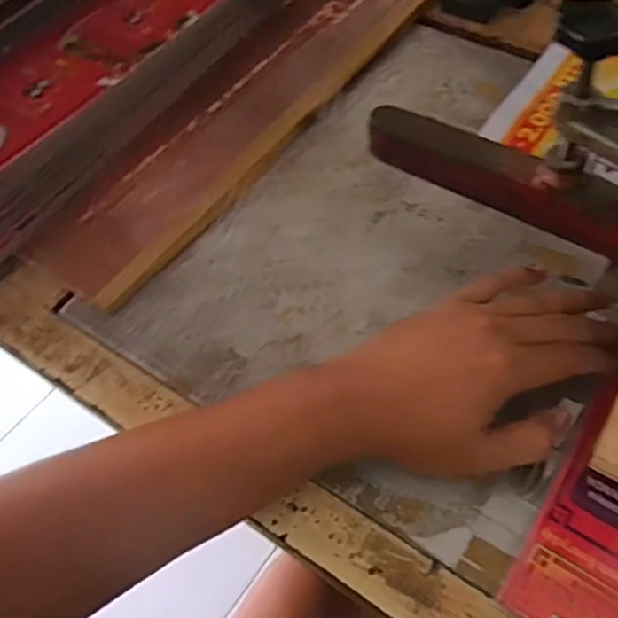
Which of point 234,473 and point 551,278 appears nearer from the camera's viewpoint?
point 234,473

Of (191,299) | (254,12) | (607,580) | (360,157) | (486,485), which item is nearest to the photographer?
(607,580)

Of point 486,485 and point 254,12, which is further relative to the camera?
point 254,12

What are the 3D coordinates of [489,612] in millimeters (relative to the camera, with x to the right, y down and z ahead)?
(90, 150, 329)

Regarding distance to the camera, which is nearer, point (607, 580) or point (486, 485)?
point (607, 580)

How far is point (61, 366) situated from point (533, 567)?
0.31 meters

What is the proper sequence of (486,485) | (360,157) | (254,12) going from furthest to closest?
1. (254,12)
2. (360,157)
3. (486,485)

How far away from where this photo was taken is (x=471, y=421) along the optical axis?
340mm

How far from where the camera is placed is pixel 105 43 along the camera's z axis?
55.2 centimetres

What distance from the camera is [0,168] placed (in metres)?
0.48

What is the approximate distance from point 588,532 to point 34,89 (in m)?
0.50

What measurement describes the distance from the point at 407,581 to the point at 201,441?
129mm

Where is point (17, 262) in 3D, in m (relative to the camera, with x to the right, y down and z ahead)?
(-0.203, -0.033, 0.490)

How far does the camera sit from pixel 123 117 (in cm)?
52.2

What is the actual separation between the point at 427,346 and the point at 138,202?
26.4cm

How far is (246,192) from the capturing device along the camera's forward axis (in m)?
0.51

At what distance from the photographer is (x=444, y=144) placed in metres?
0.40

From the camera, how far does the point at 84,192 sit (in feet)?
1.67

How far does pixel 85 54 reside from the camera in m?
0.55

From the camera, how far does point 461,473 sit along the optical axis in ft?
1.16

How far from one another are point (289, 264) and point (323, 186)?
8.2 centimetres

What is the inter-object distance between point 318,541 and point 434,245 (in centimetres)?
21.2

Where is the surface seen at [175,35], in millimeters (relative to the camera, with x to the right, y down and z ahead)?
(-108, -223, 547)
